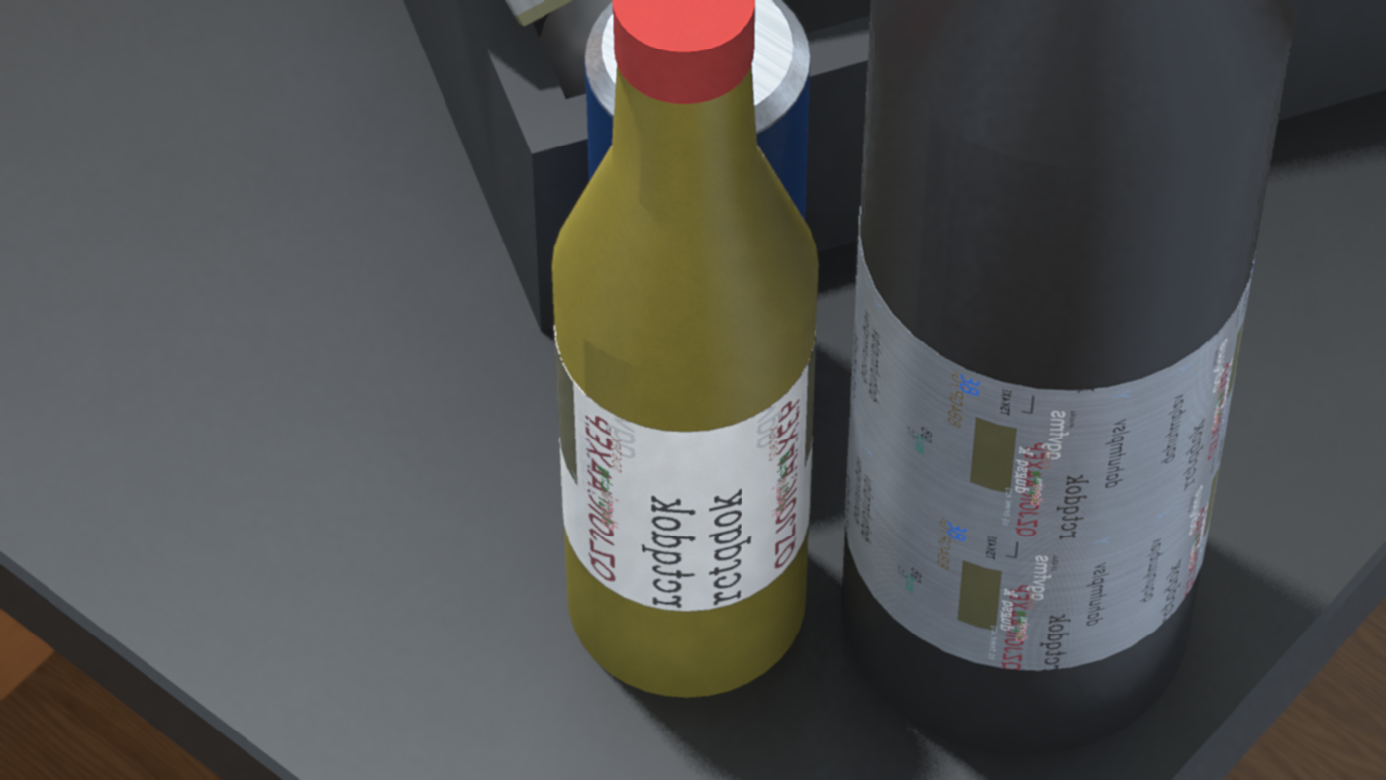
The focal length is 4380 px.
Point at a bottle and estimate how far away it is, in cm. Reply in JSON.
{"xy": [685, 367], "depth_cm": 97.0}
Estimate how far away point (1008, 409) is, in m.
0.96
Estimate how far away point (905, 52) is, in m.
0.90
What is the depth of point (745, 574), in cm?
104.5
